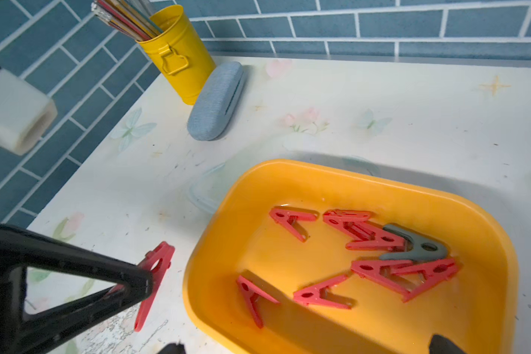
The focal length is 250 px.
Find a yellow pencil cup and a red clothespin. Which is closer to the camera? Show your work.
Yellow pencil cup: at (176, 51), depth ≈ 40.5 cm
Red clothespin: at (250, 290), depth ≈ 26.7 cm
Depths: 26.7 < 40.5
Answer: red clothespin
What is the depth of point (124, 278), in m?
0.142
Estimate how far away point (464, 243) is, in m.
0.220
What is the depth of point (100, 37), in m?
0.528
